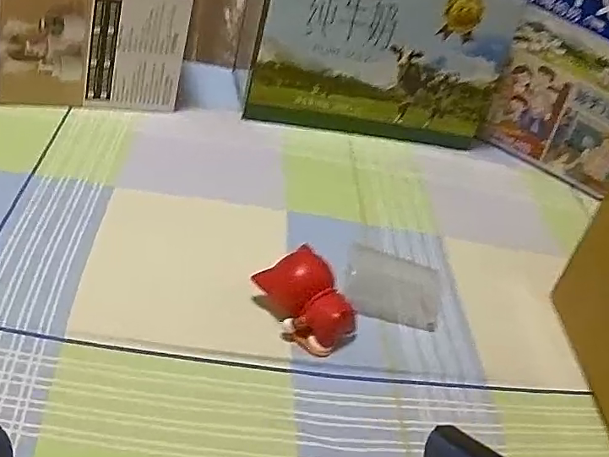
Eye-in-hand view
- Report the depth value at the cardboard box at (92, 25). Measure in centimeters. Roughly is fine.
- I'd say 54 centimeters.
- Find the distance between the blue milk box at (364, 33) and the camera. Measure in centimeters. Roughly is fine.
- 58 centimeters from the camera.
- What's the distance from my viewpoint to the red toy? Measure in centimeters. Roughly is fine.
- About 41 centimeters.
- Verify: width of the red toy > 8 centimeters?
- No.
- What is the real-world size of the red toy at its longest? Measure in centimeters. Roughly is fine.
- It's 7 centimeters long.
